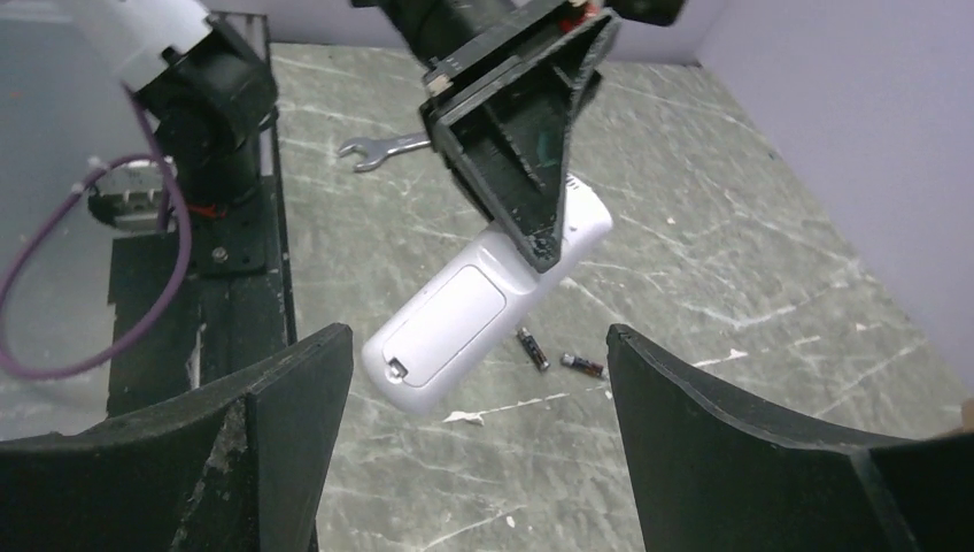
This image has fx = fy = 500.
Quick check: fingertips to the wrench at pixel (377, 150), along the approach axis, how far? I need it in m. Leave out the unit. 0.372
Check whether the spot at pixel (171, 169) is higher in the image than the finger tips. yes
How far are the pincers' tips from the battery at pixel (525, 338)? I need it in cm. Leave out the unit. 30.8
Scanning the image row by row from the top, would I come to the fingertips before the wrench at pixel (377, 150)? no
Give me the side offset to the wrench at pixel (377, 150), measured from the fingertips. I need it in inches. left 5.0
